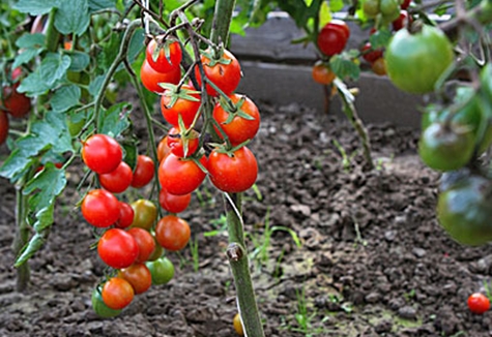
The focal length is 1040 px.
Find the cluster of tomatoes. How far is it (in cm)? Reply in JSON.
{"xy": [126, 227], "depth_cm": 97.8}
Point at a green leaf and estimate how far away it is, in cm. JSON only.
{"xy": [46, 187], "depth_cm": 94.1}
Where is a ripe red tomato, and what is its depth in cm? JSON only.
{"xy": [237, 120], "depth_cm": 76.2}
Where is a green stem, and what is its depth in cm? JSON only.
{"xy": [21, 238], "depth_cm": 114.4}
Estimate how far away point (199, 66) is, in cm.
75.2
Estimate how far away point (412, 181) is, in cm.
141.1
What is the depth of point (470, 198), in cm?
57.1
